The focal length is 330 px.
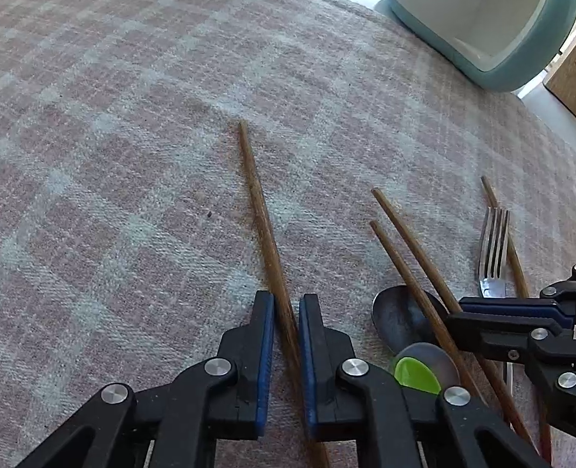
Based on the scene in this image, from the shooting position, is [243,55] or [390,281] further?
[243,55]

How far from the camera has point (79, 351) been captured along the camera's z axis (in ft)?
0.34

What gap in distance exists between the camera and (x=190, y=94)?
15.8 centimetres

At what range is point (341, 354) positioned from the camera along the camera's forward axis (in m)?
0.09

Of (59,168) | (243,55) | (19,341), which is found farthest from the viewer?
(243,55)

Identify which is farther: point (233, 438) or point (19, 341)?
point (19, 341)

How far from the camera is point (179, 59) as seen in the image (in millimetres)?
167

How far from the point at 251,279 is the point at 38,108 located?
14.9 centimetres

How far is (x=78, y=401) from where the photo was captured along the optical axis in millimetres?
95

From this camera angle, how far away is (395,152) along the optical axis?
6.93 inches

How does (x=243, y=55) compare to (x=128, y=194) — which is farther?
(x=243, y=55)

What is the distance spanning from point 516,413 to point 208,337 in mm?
153

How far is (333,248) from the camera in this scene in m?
0.14

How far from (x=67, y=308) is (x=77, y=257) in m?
0.02

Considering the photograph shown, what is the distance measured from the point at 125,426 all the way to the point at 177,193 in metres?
0.10

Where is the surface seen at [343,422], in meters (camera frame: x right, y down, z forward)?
(0.013, 0.044, 0.068)

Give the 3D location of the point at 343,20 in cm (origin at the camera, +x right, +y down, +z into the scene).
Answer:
(4.6, -17.0, 22.4)

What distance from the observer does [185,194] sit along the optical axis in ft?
0.45

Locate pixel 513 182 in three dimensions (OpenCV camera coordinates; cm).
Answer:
(16.2, -3.5, 19.7)

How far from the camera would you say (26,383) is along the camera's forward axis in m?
0.09

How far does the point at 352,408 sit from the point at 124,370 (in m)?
0.08

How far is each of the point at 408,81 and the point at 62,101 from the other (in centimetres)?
22.2

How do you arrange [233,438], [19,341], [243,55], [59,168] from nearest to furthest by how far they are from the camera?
[233,438] → [19,341] → [59,168] → [243,55]
